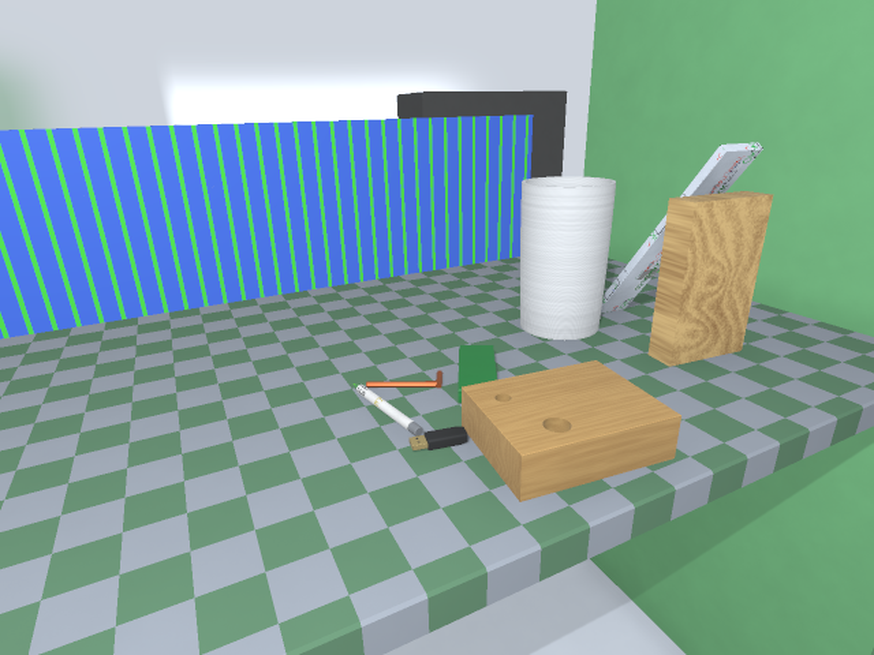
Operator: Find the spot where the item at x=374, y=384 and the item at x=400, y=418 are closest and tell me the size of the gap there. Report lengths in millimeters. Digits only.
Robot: 5
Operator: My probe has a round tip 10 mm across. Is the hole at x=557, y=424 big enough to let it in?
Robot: yes
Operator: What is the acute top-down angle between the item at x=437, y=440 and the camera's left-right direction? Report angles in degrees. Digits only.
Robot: 16
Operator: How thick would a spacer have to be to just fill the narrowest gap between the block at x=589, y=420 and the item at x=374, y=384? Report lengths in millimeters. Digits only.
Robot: 67
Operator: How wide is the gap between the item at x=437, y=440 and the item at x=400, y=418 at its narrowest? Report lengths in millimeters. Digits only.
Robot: 7
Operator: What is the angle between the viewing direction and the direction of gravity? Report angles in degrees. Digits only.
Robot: 68
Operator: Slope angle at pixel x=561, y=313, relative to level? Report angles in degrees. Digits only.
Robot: 88
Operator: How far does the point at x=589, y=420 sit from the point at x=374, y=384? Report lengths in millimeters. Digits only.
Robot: 209
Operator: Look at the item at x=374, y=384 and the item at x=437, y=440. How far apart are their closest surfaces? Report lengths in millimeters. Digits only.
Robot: 80
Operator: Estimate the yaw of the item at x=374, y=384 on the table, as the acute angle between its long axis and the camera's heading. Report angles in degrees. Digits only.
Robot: 87
